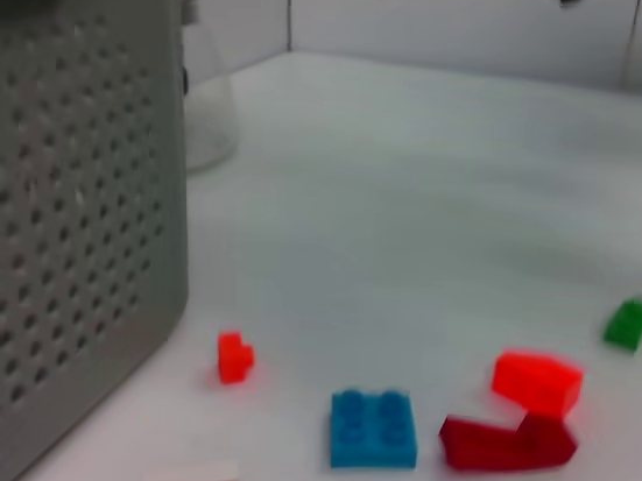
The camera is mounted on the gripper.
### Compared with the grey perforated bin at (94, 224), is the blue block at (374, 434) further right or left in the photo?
right

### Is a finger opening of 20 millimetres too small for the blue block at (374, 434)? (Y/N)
Y

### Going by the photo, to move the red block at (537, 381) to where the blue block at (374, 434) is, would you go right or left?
left

